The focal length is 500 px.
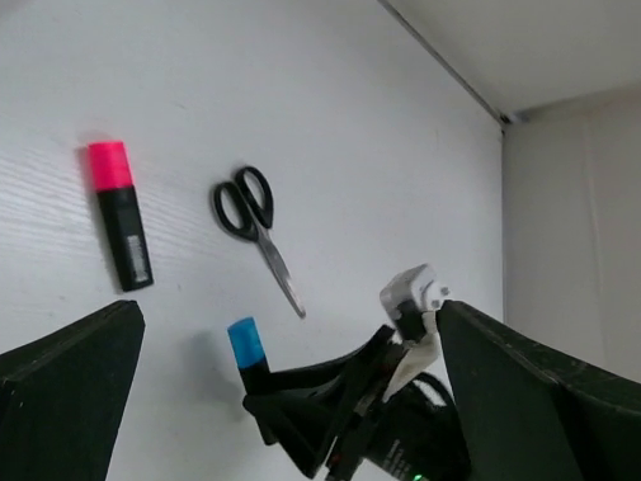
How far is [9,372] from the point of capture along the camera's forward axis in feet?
0.29

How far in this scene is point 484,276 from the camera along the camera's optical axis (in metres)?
0.84

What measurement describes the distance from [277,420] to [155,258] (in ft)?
0.50

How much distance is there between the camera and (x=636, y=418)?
6.1 centimetres

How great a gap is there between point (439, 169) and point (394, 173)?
13.5 cm

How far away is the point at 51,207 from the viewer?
0.32m

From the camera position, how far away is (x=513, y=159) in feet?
3.42

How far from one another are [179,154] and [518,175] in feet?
2.68

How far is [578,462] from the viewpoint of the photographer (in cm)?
7.3

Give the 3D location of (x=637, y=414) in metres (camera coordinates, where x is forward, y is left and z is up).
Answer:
(0.064, -0.041, -0.022)

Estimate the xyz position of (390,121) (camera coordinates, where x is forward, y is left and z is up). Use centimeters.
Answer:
(65.7, -9.1, 15.6)

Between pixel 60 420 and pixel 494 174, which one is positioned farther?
pixel 494 174

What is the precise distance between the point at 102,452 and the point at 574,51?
2.882 feet

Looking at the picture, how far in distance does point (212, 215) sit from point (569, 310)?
745 millimetres

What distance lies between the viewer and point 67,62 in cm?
33.6

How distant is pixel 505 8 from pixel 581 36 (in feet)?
0.46

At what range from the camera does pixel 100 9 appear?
35.9cm

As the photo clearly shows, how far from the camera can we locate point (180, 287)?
38.6 cm

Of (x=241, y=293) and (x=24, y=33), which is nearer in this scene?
(x=24, y=33)

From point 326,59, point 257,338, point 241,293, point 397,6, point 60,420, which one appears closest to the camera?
point 60,420

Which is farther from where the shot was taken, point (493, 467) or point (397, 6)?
point (397, 6)

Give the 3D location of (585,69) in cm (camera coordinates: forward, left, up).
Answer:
(83.0, -43.7, 28.2)

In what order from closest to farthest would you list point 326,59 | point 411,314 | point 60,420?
point 60,420, point 411,314, point 326,59
